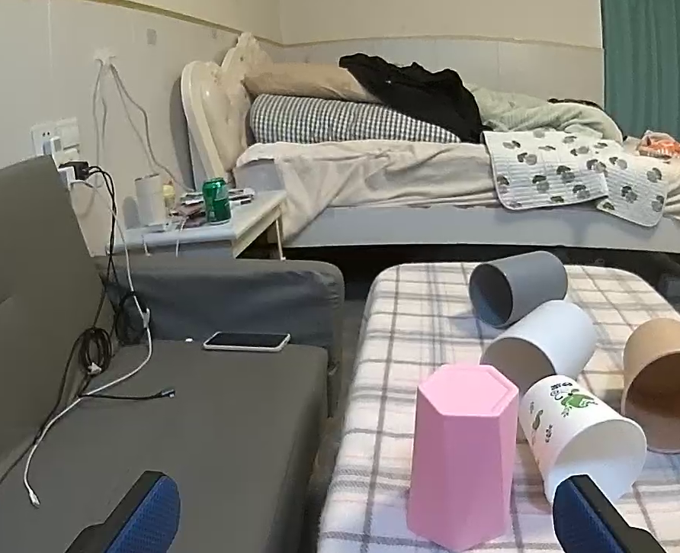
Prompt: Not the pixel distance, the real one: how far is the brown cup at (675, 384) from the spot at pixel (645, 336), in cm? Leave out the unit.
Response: 6.4

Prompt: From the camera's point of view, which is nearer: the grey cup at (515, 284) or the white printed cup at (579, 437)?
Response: white printed cup

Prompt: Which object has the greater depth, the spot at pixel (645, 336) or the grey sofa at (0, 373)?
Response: grey sofa at (0, 373)

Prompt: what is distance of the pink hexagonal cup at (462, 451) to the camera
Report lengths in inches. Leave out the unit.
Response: 8.3

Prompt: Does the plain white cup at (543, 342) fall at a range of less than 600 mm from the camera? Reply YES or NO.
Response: YES.

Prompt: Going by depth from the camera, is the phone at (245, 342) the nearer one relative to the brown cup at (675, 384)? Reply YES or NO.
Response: NO.

